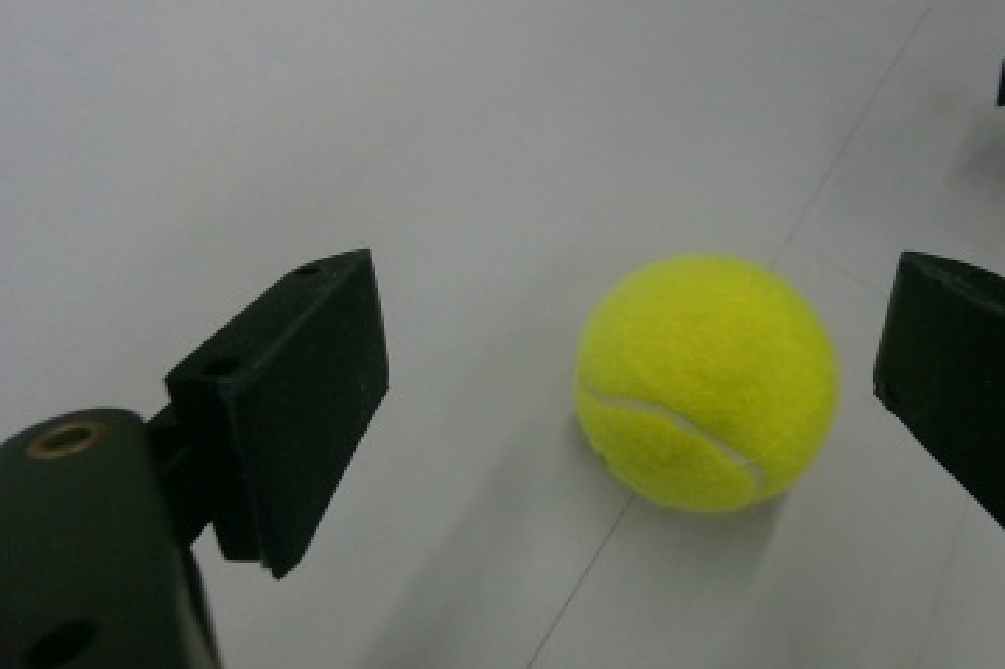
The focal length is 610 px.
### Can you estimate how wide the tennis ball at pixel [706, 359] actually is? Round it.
I'd estimate 6 cm.

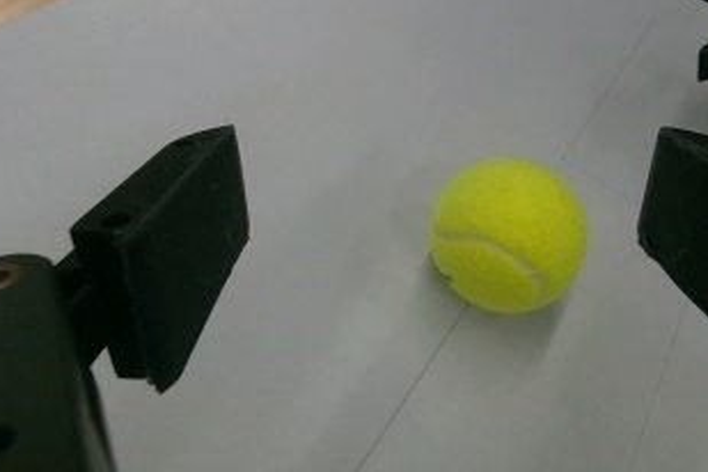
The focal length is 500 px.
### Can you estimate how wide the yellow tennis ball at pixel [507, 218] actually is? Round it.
I'd estimate 6 cm.

